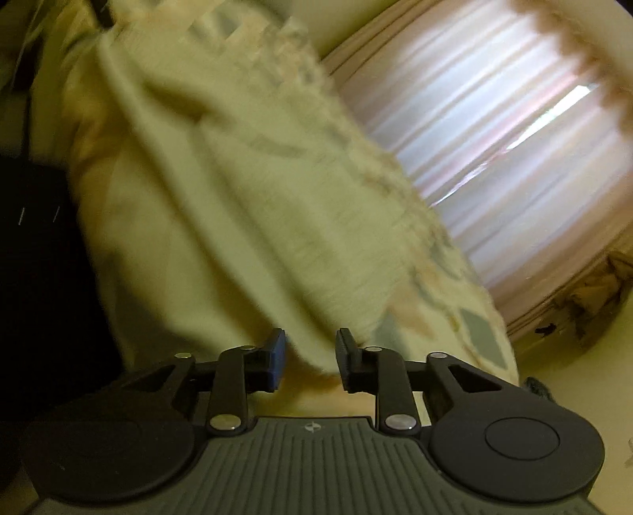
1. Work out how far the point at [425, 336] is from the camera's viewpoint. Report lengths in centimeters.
About 38.9 cm.
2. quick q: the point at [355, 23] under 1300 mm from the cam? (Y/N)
N.
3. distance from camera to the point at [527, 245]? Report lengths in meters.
About 1.687 m.
